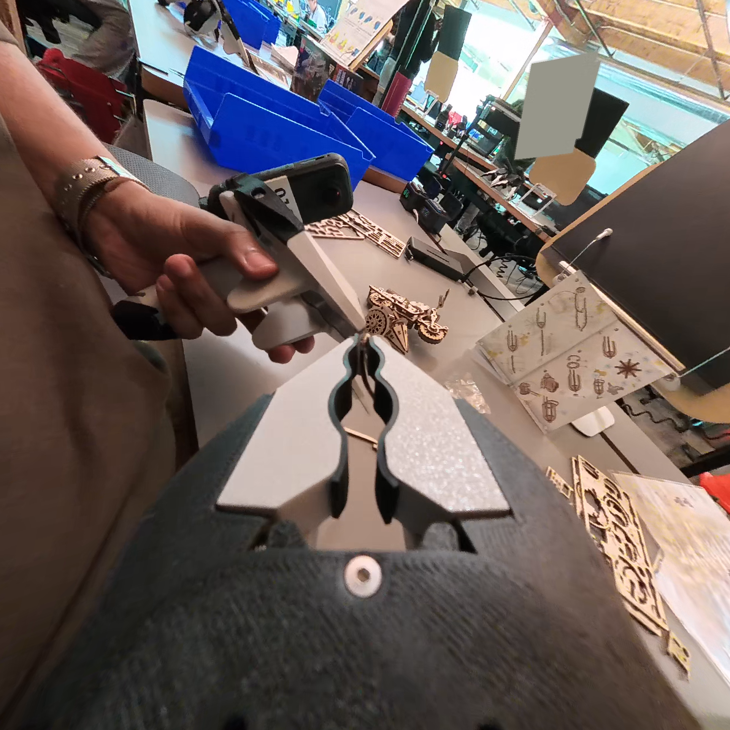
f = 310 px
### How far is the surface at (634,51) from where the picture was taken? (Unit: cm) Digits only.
451.3

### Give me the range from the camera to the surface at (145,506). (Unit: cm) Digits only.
17.2

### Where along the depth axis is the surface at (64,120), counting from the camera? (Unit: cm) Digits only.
20.6

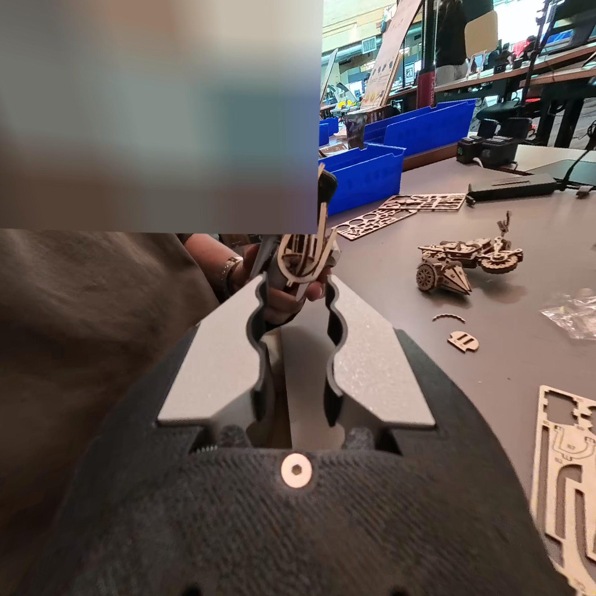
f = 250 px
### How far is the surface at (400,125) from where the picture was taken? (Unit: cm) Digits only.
76.5

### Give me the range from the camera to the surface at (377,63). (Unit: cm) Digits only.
116.2

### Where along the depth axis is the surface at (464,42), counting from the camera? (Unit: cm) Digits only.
224.2

